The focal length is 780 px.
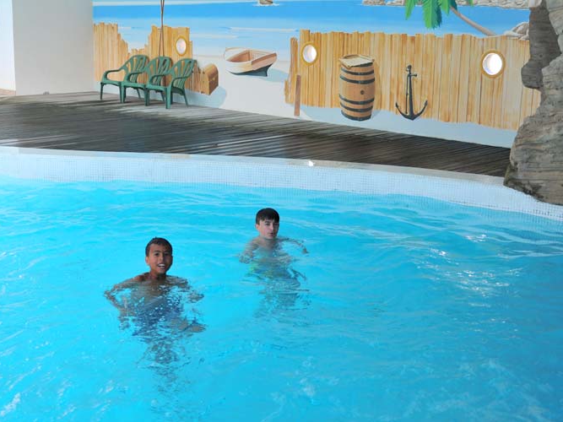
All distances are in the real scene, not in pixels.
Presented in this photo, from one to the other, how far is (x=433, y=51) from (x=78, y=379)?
6.75m

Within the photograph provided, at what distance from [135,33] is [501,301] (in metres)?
9.91

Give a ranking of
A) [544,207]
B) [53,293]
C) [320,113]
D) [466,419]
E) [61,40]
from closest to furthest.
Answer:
1. [466,419]
2. [53,293]
3. [544,207]
4. [320,113]
5. [61,40]

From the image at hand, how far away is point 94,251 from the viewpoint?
18.7 ft

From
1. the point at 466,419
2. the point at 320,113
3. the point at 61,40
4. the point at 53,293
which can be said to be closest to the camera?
the point at 466,419

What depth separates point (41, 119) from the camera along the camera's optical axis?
34.1ft

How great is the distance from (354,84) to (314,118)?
0.98 metres

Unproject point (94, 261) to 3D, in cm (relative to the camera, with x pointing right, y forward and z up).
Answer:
(-132, 550, -35)

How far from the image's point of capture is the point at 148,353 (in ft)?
12.9

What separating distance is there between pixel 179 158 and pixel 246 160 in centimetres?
66

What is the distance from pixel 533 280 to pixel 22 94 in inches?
425

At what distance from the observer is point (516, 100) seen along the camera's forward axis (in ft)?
28.2

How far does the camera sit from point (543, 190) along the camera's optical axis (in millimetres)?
6407

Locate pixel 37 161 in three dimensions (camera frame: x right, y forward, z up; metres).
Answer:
(-2.35, 7.50, 0.48)

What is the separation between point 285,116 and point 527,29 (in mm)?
3775

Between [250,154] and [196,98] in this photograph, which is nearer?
[250,154]

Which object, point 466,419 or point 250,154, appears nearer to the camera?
point 466,419

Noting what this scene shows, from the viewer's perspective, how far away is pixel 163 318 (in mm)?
4129

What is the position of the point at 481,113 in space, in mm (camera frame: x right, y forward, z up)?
(2282, 8969, 1113)

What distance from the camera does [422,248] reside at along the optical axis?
19.2 feet

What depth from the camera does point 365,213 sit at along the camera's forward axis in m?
6.70

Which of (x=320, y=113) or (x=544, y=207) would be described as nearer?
(x=544, y=207)

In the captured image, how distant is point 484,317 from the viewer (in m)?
4.54
